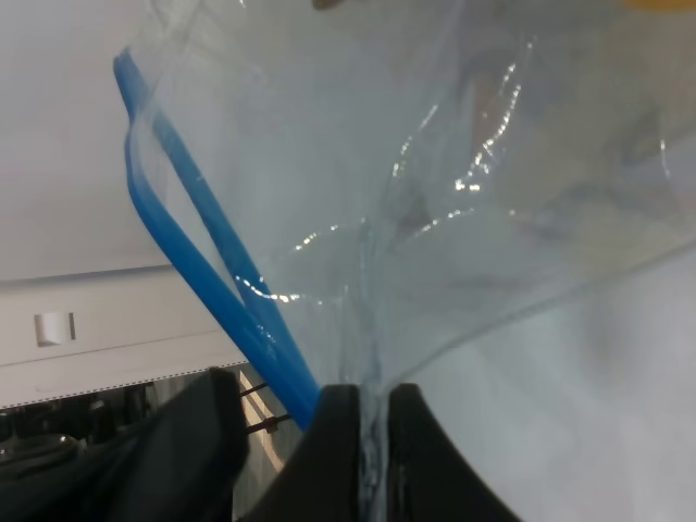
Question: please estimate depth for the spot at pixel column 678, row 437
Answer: 0.212 m

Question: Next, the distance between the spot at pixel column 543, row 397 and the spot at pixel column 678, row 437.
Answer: 0.051 m

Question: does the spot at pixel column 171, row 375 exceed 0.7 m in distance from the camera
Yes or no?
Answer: yes

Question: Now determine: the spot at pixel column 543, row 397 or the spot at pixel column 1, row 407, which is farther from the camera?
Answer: the spot at pixel column 1, row 407

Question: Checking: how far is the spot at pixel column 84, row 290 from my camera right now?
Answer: 1.369 m

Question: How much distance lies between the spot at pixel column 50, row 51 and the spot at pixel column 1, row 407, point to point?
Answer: 0.981 m

